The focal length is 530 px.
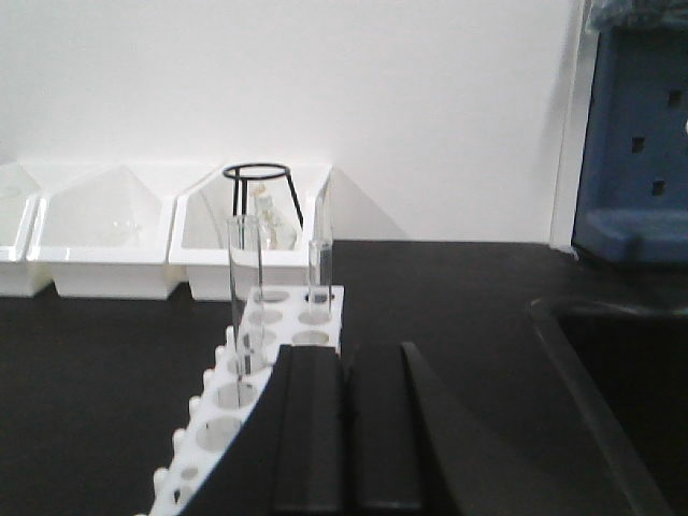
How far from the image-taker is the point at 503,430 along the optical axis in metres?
0.397

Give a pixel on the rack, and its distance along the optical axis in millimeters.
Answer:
[282,321], 355 millimeters

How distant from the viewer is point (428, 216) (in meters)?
0.769

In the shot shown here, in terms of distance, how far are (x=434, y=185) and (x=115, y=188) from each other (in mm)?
442

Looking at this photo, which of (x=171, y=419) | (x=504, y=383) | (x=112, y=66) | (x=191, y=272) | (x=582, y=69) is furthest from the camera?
(x=112, y=66)

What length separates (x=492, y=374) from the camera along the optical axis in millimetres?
463

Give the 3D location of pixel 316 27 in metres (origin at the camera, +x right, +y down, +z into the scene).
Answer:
(-0.035, -0.277, 0.696)

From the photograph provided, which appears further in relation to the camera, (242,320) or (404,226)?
(404,226)

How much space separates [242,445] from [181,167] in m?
0.729

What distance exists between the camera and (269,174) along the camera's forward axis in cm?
67.3

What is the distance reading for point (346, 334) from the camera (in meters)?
0.529

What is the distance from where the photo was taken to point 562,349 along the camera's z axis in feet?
1.638

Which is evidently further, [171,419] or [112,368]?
[112,368]

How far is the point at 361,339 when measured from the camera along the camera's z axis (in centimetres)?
52.1

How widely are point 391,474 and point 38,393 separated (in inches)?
18.12

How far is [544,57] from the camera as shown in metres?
0.688

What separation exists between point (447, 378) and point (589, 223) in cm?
36.4

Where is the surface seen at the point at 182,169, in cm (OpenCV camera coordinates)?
(-23.1, -10.2, 76.4)
